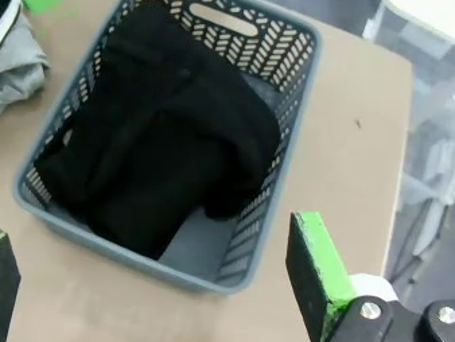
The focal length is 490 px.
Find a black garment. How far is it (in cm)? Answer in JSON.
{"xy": [171, 136], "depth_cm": 43.2}
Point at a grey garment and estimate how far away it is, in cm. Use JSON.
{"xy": [14, 76], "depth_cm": 55.6}
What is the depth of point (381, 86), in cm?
65.2
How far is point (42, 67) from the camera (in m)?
0.569
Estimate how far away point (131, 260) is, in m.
0.401
